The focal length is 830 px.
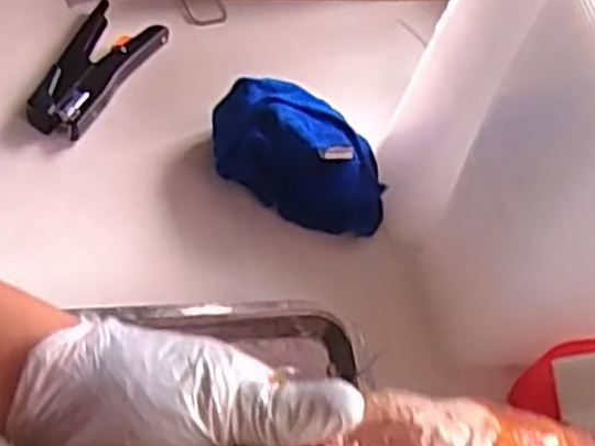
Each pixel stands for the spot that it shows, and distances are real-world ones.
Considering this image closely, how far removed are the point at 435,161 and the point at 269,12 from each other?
0.310m

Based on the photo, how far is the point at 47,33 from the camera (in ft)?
2.789

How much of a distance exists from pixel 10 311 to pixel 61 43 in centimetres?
57.3

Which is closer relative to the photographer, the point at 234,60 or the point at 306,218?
the point at 306,218

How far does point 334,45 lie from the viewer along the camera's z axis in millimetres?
921

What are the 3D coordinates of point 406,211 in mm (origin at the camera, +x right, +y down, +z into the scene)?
(93, -9, 762)

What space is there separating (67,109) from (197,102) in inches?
5.36

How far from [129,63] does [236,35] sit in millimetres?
139

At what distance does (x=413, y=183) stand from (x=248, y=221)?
0.492ft

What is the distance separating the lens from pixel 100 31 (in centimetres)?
85.7

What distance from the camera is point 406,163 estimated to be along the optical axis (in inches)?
30.18

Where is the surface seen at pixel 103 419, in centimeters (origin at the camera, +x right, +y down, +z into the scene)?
(-7.5, 7.6, 31.4)

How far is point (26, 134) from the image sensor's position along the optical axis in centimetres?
76.7

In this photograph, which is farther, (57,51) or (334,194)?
(57,51)

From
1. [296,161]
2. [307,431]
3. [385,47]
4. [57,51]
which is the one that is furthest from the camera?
[385,47]

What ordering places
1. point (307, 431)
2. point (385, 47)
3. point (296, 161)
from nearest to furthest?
point (307, 431) < point (296, 161) < point (385, 47)

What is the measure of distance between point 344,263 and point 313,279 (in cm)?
3.2

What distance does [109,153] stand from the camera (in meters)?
0.770

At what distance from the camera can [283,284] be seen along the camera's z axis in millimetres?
748

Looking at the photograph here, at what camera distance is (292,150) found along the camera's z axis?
73.1 centimetres

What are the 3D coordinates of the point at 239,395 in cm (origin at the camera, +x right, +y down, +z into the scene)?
(-2.3, 6.7, 32.0)

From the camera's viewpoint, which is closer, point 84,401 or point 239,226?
point 84,401

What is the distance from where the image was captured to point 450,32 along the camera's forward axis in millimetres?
699
